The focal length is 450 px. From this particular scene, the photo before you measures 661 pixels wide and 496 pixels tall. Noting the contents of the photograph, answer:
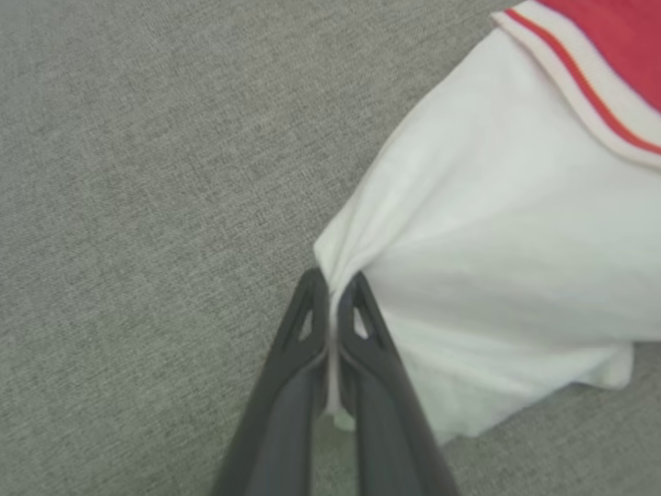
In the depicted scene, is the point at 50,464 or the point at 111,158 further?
the point at 111,158

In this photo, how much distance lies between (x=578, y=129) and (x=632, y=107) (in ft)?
0.049

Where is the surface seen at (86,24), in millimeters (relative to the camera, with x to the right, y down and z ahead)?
(-97, -90, 175)

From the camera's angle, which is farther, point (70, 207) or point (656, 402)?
point (70, 207)

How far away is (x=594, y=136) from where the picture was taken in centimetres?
11.9

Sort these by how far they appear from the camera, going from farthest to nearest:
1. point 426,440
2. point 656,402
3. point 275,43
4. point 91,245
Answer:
point 275,43, point 91,245, point 656,402, point 426,440

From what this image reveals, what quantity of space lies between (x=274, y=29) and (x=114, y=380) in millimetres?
130

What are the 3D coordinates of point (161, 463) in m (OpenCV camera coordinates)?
(-0.046, 0.059, 0.119)

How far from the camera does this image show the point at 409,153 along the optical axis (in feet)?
0.371

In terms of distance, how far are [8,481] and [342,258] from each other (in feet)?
0.380

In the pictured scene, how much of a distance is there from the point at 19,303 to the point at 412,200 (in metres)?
0.124

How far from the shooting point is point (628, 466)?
114 mm

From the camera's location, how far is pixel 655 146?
115mm

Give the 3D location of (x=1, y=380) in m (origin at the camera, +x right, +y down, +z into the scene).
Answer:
(-0.099, 0.040, 0.129)

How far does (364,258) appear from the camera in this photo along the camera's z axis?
3.91 inches

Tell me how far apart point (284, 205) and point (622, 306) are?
0.306 ft

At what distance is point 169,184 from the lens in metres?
0.145

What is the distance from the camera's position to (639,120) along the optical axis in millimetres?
119

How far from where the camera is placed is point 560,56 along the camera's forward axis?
129 millimetres

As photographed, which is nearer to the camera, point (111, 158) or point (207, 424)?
point (207, 424)

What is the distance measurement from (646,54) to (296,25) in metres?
0.110

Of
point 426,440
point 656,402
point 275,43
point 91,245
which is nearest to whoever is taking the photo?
point 426,440

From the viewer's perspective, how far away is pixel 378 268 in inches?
4.16
